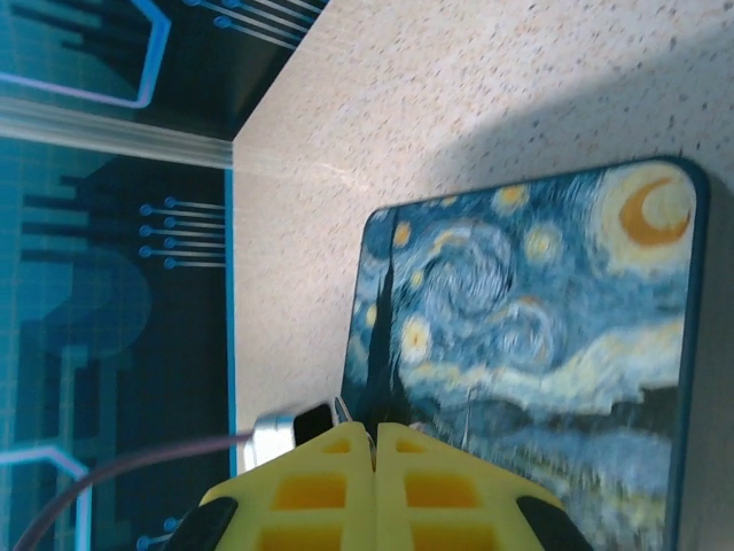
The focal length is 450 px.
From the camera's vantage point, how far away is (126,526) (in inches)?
27.18

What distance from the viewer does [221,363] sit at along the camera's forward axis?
806 mm

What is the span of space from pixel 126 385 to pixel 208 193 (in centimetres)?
36.3

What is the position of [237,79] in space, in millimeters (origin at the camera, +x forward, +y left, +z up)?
(654, 192, 293)

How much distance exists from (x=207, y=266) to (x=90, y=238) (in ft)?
0.621

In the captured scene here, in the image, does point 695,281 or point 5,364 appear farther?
point 5,364

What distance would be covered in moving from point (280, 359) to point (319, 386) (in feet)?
0.370

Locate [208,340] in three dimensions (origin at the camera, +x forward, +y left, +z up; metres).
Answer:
(0.800, 0.287, -0.107)

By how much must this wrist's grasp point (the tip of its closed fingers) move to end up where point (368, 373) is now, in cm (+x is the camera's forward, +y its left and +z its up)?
(15.7, 0.1, -1.7)

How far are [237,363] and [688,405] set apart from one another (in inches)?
26.80

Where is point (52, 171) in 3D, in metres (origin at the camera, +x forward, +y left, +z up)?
(0.710, 0.506, 0.173)

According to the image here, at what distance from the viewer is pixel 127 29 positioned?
54.3 cm

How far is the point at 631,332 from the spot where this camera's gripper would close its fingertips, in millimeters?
89

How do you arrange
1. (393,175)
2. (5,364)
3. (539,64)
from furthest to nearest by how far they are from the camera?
(5,364) > (393,175) > (539,64)

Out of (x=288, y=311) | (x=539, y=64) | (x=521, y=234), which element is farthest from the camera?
(x=288, y=311)

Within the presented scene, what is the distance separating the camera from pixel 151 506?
2.338 ft

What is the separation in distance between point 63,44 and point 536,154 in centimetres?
61.5

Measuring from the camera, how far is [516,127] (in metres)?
0.266

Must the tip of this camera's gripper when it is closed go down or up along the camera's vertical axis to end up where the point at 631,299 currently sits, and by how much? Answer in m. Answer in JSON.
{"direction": "up", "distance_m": 0.029}

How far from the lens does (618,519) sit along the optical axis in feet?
0.441

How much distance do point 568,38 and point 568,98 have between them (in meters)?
0.033

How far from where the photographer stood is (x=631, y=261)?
13.4 cm

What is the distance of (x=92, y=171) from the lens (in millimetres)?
740

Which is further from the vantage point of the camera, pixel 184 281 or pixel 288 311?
pixel 184 281

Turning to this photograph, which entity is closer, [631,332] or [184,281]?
[631,332]

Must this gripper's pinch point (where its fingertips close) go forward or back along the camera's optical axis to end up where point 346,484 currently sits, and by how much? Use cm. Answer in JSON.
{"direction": "back", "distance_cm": 2.4}

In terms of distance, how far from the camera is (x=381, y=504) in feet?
0.204
